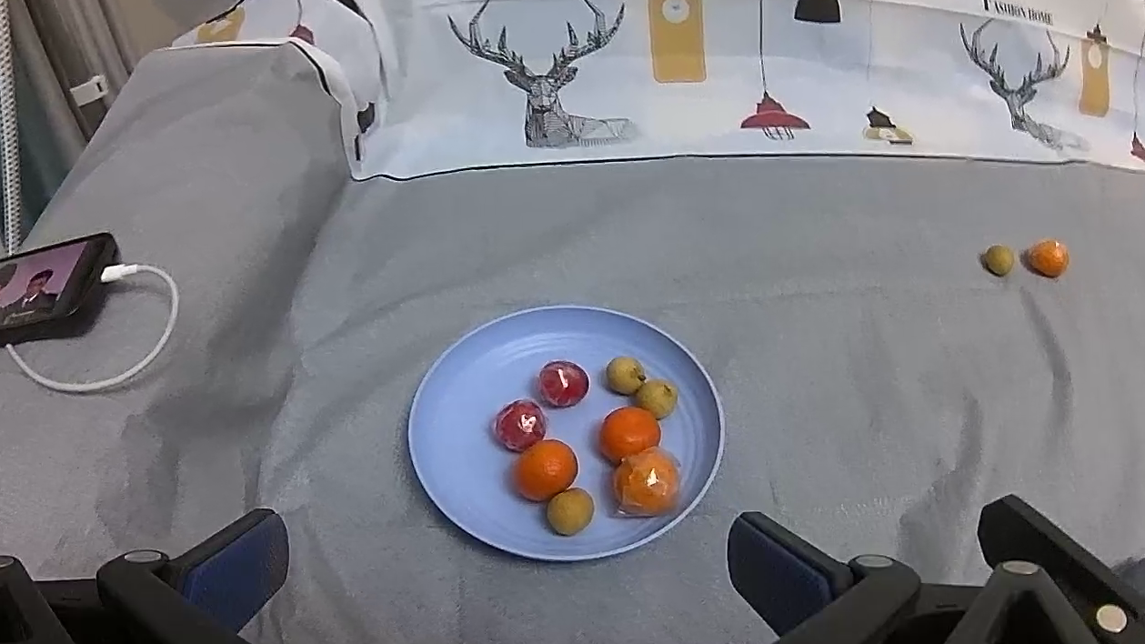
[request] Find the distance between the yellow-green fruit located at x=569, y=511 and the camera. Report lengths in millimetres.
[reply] Looking through the camera, the yellow-green fruit located at x=569, y=511 is about 380 millimetres away.
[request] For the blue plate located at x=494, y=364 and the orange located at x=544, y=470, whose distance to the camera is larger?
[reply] In this photo, of the blue plate located at x=494, y=364 and the orange located at x=544, y=470, the more distant one is the blue plate.
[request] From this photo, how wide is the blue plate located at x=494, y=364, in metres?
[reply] The width across the blue plate located at x=494, y=364 works out to 0.20 metres.
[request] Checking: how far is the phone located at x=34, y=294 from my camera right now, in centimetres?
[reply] Relative to the camera, the phone located at x=34, y=294 sits at a depth of 32 centimetres.
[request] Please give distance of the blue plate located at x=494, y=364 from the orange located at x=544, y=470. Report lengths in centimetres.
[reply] Going straight from the blue plate located at x=494, y=364 to the orange located at x=544, y=470 covers 11 centimetres.
